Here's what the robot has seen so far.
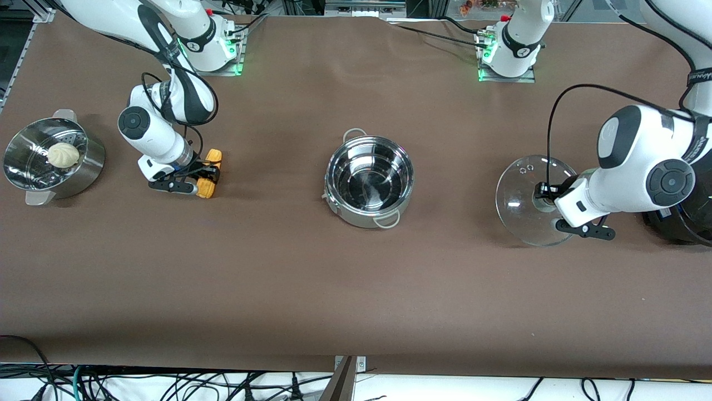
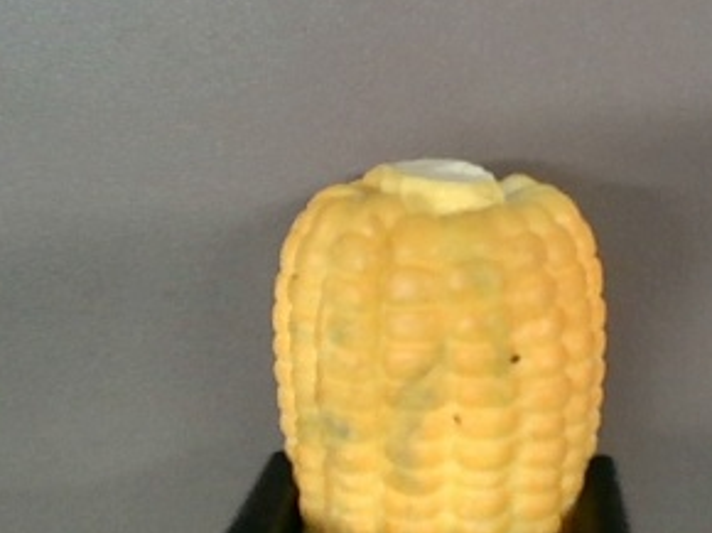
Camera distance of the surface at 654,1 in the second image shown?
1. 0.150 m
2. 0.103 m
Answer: 1
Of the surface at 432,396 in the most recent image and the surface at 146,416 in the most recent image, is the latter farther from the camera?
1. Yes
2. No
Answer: 1
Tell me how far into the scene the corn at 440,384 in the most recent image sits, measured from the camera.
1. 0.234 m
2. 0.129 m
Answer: 2
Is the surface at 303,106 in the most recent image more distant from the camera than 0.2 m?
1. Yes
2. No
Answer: 2
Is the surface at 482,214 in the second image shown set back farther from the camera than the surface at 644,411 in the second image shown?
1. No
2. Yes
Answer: 1
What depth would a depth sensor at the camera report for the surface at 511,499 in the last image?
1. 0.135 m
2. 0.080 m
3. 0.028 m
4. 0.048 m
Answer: 1
